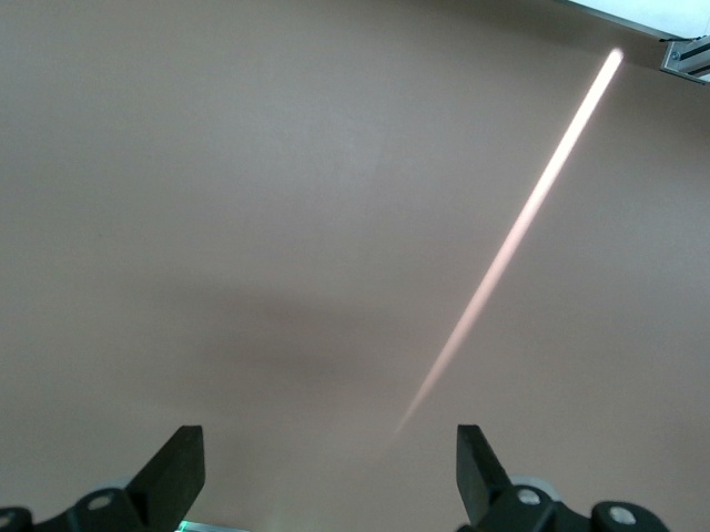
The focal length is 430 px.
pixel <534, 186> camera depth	658mm.
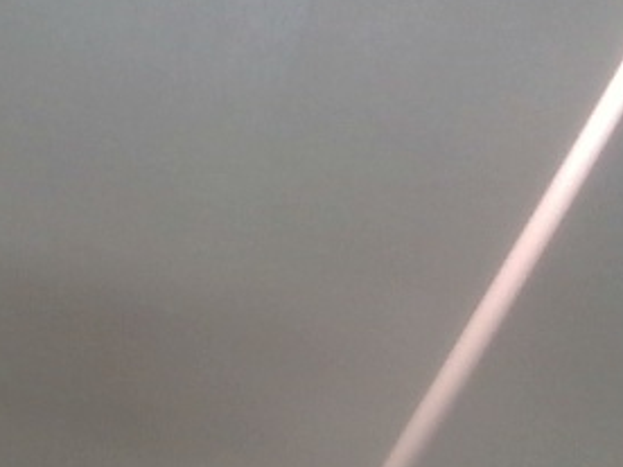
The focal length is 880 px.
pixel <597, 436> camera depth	745mm.
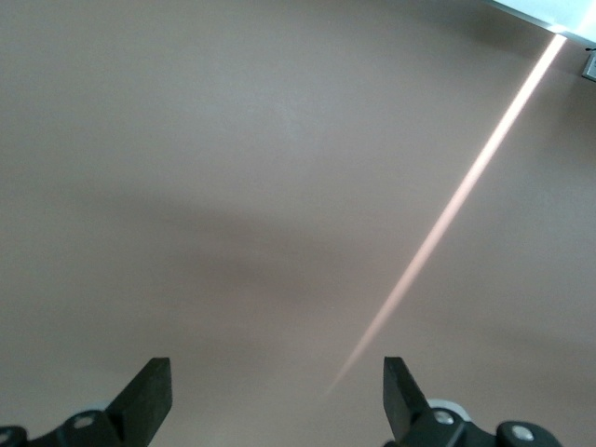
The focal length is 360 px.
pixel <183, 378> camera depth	612mm.
